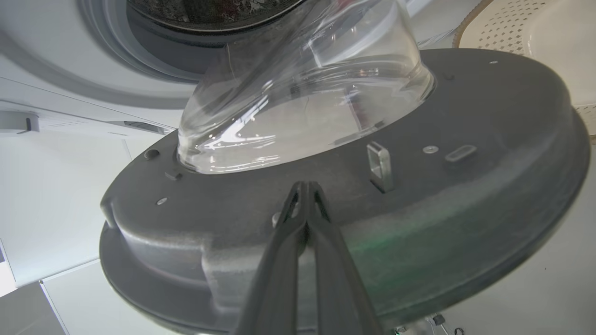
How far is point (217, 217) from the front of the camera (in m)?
0.145

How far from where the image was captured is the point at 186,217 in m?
0.151

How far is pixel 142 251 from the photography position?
0.149 metres
